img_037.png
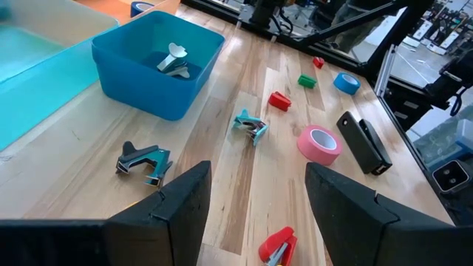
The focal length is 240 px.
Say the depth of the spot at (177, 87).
It's about 10.6 inches away.
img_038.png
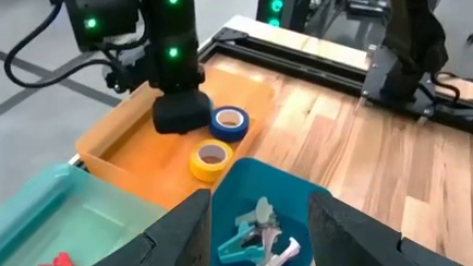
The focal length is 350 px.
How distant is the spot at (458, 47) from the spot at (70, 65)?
roughly 109.2 inches
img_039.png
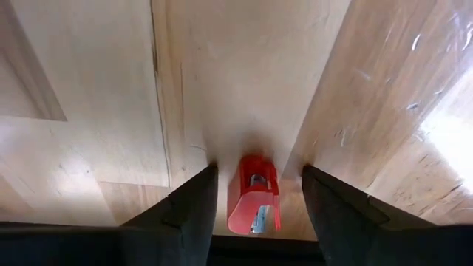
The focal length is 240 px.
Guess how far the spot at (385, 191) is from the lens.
I'd estimate 4.3 inches.
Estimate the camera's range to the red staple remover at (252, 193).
The camera is 3.4 inches from the red staple remover at (252, 193).
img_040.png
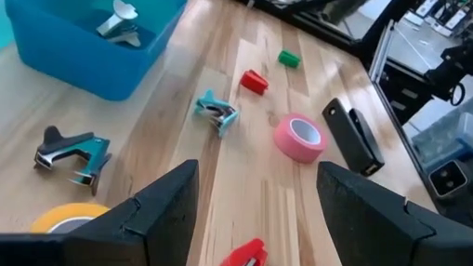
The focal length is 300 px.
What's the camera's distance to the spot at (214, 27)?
Maybe 20.9 inches.
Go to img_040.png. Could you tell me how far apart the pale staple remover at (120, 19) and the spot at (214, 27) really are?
I get 8.2 inches.
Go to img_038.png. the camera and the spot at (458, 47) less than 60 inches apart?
No
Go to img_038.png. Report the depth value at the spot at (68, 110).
Roughly 72.9 inches.
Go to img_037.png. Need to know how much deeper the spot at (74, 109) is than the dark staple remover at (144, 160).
1.5 inches behind.
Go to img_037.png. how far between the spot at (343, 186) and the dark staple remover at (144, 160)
Looks like 8.0 inches.
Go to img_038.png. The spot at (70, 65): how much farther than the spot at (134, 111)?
64.0 inches behind.
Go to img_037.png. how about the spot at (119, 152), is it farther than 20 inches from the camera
No
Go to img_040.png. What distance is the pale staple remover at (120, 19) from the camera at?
The pale staple remover at (120, 19) sits about 14.0 inches away.
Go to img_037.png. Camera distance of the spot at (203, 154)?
11.5 inches.
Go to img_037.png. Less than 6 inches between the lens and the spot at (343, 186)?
Yes
